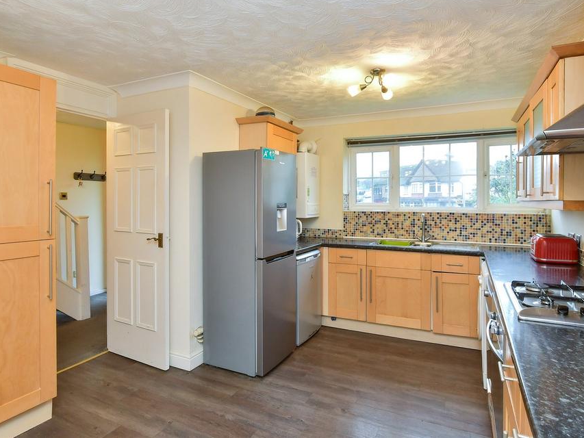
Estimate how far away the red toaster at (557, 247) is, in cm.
265.8
